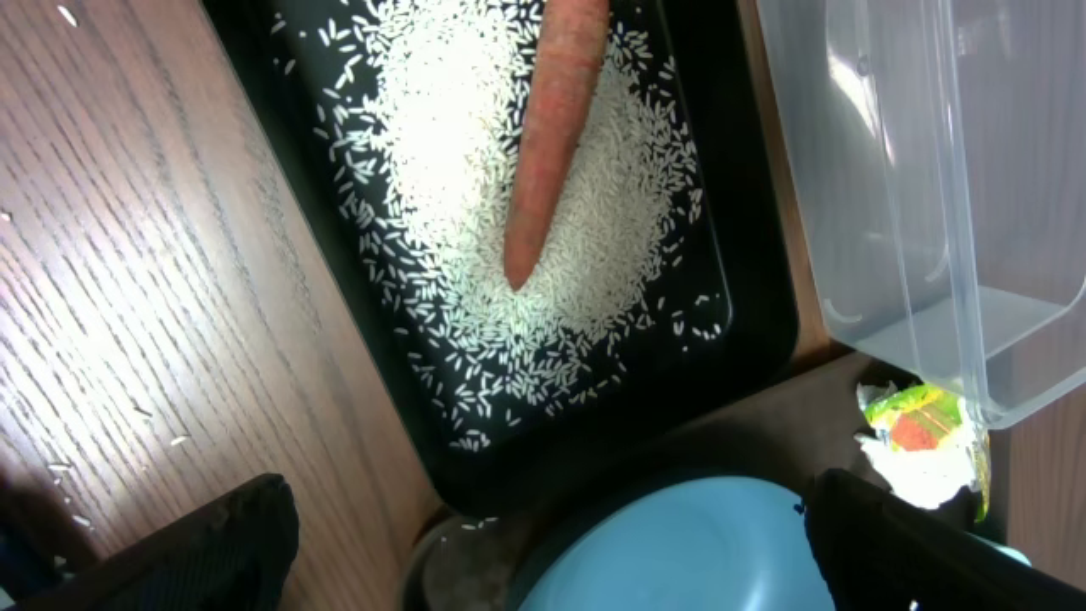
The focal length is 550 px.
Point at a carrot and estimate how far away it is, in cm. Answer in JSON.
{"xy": [570, 48], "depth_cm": 21.5}
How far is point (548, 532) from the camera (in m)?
0.302
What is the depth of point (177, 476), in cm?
23.8
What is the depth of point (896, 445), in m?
0.329
